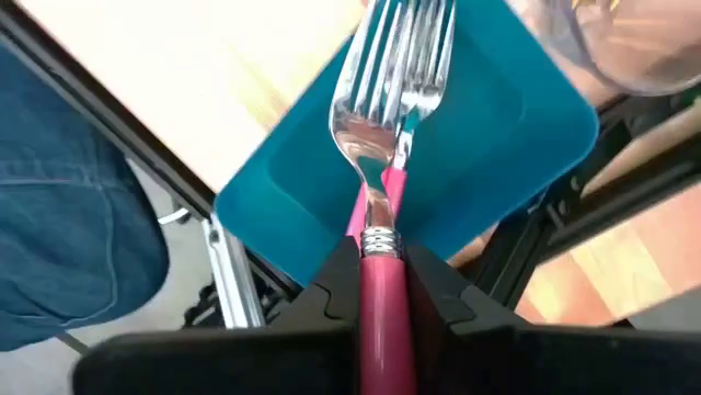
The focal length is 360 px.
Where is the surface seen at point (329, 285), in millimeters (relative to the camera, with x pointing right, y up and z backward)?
(-4, -18, -73)

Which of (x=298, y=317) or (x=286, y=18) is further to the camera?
(x=286, y=18)

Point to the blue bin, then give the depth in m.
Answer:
[482,165], 0.245 m

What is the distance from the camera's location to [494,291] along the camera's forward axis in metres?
0.178

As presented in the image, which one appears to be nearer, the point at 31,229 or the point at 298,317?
the point at 298,317

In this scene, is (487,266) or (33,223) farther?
(33,223)

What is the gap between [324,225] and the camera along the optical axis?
0.941 ft

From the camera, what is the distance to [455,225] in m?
0.227

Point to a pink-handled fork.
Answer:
[383,144]

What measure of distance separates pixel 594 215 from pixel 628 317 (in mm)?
131

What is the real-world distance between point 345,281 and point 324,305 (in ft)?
0.036

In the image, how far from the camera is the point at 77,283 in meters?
0.353

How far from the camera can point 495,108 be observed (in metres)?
0.233

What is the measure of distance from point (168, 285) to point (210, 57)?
0.991 ft

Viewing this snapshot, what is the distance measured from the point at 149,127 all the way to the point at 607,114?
0.310 m

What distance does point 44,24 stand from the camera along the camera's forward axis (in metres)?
0.240

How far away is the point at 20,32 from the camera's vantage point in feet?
0.780

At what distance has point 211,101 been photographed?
0.252 m

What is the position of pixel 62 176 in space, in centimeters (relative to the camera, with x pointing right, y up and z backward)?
(-24.8, 1.9, -30.4)
